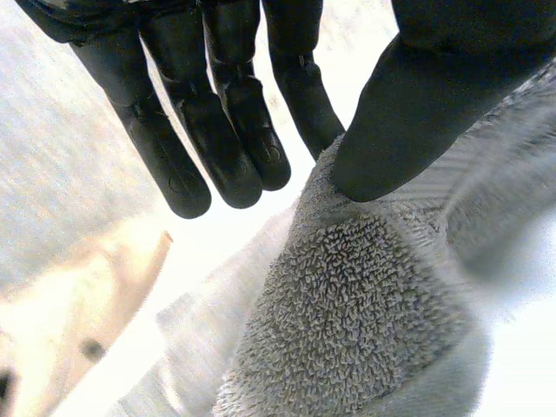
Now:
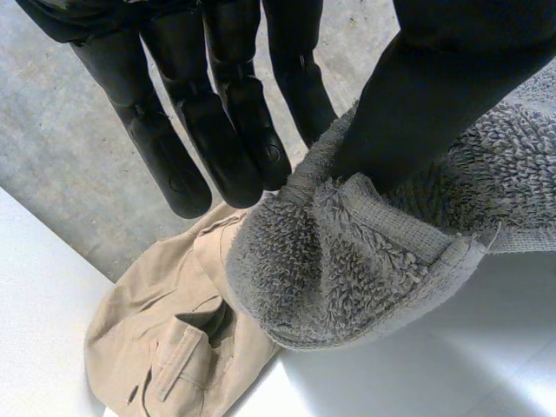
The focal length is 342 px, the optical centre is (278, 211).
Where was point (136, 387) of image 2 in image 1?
out of view
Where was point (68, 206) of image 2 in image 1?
out of view
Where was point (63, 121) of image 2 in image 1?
out of view
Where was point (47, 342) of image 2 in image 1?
out of view
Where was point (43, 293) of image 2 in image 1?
out of view
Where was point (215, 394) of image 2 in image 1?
out of view
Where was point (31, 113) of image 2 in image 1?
out of view
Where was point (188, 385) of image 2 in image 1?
out of view
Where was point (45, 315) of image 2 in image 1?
out of view
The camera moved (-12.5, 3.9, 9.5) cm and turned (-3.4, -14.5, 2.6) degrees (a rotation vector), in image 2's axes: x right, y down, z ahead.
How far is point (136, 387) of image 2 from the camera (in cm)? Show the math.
Match in image 1: out of view, so can't triangulate
Estimated depth ≈ 32.5 cm
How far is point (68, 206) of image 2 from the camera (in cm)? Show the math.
Match in image 1: out of view, so can't triangulate
Estimated depth ≈ 60.5 cm
